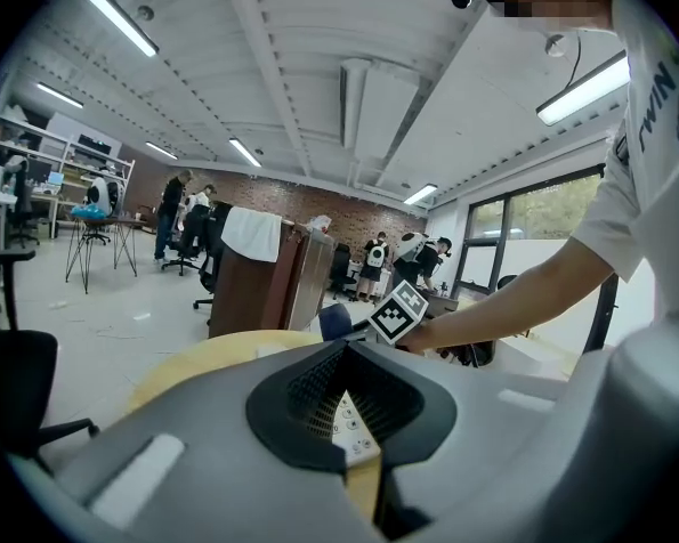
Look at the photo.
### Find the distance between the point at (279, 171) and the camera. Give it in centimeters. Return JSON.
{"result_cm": 407}

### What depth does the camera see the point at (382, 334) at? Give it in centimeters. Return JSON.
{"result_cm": 26}

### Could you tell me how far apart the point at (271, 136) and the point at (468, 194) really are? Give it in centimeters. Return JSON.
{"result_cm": 409}

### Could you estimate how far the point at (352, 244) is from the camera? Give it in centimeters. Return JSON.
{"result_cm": 426}

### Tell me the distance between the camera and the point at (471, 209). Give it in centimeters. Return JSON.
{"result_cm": 287}

